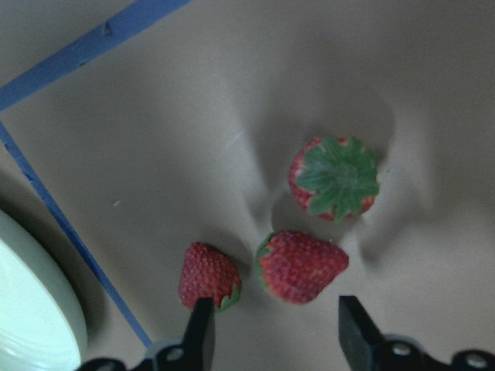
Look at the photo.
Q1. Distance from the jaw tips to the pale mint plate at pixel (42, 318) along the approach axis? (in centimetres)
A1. Approximately 10.7 centimetres.

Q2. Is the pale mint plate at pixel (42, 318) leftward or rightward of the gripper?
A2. The pale mint plate at pixel (42, 318)? left.

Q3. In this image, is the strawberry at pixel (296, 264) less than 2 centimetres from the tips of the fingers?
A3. no

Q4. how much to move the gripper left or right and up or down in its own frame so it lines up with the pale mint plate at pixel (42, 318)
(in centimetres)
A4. Move the gripper 17.2 centimetres to the left and 5.5 centimetres down.

